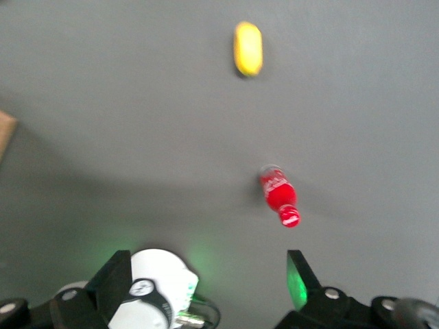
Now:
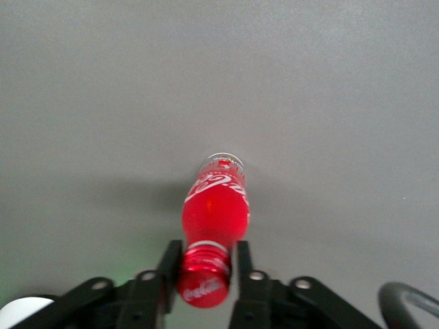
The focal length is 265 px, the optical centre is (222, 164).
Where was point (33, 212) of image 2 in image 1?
[157, 198]
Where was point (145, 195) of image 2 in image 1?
[224, 189]
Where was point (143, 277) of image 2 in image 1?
on the gripper
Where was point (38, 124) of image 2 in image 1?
[167, 149]
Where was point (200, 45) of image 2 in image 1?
[261, 110]
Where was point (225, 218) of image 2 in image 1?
[288, 198]
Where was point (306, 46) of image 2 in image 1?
[316, 112]
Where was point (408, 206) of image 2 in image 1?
[368, 196]
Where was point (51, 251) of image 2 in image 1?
[164, 222]
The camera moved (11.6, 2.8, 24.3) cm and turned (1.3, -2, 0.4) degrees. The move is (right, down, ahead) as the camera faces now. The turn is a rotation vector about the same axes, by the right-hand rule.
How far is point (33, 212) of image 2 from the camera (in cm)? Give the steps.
Same point in image 1: (157, 198)
Lens distortion: small
With the camera's turn undone = (157, 198) rotated by (-1.3, 2, -0.4) degrees = (167, 204)
Shift in x = 167 − 33 = 134 px
Pixels from centre = 167 − 222 = -55 px
Depth = (focal length × move right − pixels from centre × move ahead) / shift = (265 × 11.6 − (-55) × 24.3) / 134 = (3074 − (-1336.5)) / 134 = 4410.5 / 134 = 32.9 cm
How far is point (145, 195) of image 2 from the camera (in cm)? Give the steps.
Same point in image 1: (224, 189)
Lens distortion: small
With the camera's turn undone = (224, 189) rotated by (-1.3, 2, -0.4) degrees = (233, 195)
Shift in x = 233 − 145 = 88 px
Pixels from centre = 233 − 222 = 11 px
Depth = (focal length × move right − pixels from centre × move ahead) / shift = (265 × 11.6 − 11 × 24.3) / 88 = (3074 − 267.3) / 88 = 2806.7 / 88 = 31.9 cm
